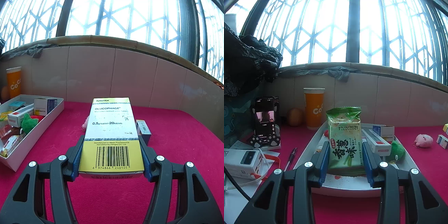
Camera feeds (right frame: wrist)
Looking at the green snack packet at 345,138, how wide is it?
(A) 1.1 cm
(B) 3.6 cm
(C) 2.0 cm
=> B
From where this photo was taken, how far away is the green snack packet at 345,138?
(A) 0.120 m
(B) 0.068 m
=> A
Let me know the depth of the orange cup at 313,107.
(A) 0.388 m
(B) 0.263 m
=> A
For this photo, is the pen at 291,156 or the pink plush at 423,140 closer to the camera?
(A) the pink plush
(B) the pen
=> B
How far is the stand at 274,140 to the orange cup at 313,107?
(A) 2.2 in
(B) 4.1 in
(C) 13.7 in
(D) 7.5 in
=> D
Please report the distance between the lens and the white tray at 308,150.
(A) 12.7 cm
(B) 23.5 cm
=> B
